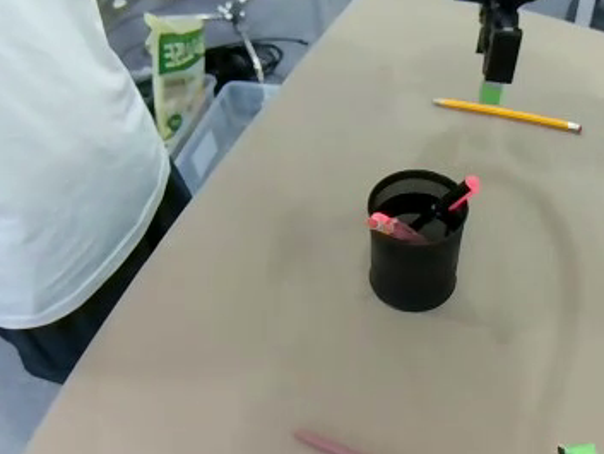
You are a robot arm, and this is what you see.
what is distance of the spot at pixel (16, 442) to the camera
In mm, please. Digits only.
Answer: 1496
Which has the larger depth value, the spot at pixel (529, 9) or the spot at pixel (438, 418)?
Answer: spot at pixel (529, 9)
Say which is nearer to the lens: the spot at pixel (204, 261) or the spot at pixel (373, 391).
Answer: spot at pixel (373, 391)
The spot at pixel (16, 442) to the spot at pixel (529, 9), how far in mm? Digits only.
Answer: 2590
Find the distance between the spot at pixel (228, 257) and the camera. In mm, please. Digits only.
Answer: 611
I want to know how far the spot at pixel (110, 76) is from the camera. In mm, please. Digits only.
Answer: 687
